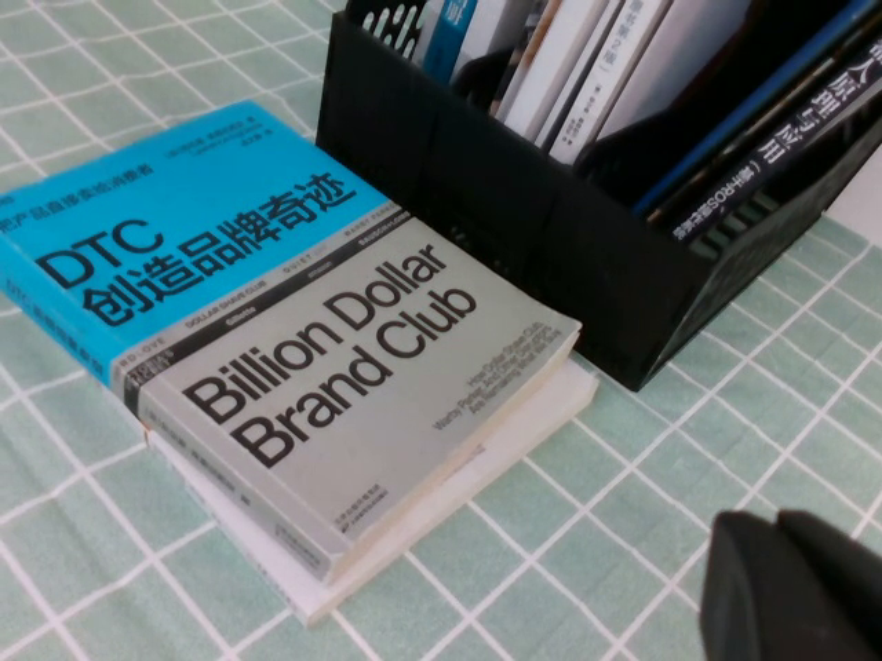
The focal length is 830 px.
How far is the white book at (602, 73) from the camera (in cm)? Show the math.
Actual size ≈ 1.6 cm
Edges: (591, 67), (622, 85)
Apparent size = √((622 - 591)² + (85 - 67)²) = 36 px
Depth = focal length × actual size / apparent size = 830 × 1.6 / 36 = 36.9 cm
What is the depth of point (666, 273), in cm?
35.0
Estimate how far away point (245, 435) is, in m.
0.30
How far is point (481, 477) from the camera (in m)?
0.34
